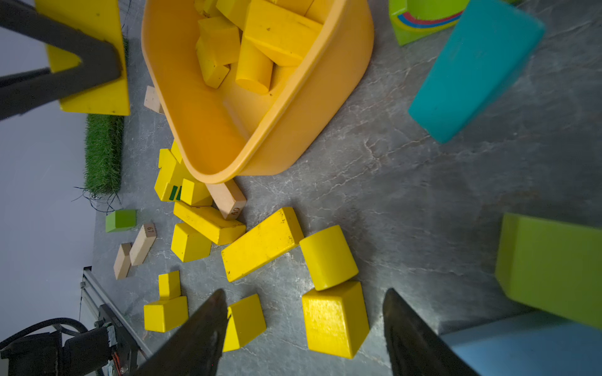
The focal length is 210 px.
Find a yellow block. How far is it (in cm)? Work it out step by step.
Pixel: (277, 235)
Opposite edges: (251, 229), (270, 261)
Span in pixels = sqrt((270 - 251)^2 + (261 - 229)^2) = 37 px
True span ≈ 3.0 cm
Depth = focal length * true span / span in pixels = 210 * 3.0 / 37 = 17.0 cm
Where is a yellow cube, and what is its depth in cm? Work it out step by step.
Pixel: (166, 314)
Opposite edges: (144, 319), (188, 311)
Span in pixels = sqrt((188 - 144)^2 + (319 - 311)^2) = 45 px
True span ≈ 5.8 cm
Depth = focal length * true span / span in pixels = 210 * 5.8 / 45 = 27.1 cm
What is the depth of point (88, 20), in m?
0.10
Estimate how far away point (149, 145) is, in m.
0.37
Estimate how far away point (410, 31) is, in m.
0.12
